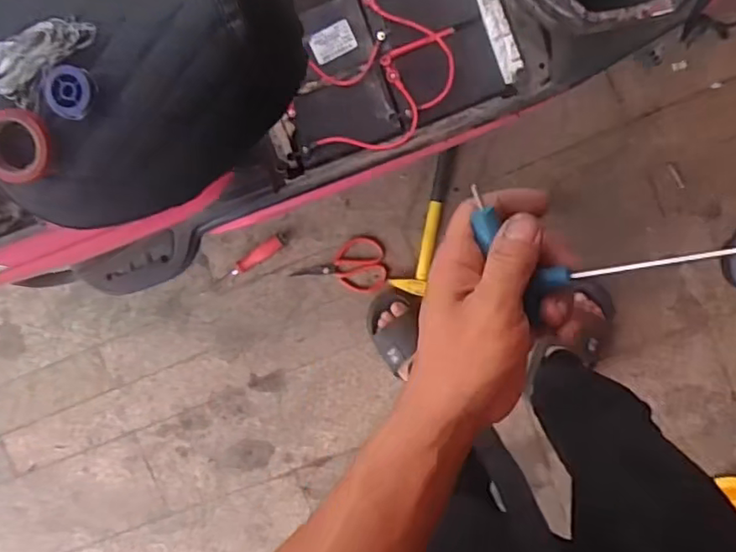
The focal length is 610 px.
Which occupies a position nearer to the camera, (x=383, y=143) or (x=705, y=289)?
(x=383, y=143)

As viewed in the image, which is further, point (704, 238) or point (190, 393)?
point (190, 393)

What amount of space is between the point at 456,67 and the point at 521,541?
2.011 ft

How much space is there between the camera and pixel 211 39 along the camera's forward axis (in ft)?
1.54

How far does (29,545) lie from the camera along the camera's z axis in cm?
129.3

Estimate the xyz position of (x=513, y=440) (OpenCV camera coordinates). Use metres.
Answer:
(0.280, 0.317, 1.202)

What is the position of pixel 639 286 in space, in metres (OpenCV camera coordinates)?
(0.503, 0.019, 1.167)

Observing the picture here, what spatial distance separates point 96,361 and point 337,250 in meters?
0.57

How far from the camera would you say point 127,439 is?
1.27m

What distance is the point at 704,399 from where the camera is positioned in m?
1.17

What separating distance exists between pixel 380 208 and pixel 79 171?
0.76 m

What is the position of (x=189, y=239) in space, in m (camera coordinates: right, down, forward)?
(-0.276, -0.056, 0.929)

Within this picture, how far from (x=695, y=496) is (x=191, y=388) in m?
0.97

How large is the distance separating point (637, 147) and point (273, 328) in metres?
0.78

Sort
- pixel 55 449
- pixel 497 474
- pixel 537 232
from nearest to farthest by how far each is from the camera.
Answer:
pixel 537 232 → pixel 497 474 → pixel 55 449

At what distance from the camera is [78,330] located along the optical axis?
4.363 feet

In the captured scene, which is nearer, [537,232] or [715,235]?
[537,232]

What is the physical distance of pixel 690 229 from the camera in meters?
1.16

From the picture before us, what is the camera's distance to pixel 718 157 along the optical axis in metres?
1.14

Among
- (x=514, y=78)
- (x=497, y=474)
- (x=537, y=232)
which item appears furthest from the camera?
(x=514, y=78)

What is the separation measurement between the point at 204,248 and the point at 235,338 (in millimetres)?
197

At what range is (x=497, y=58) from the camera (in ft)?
2.81

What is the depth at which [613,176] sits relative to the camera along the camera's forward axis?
1.17 meters
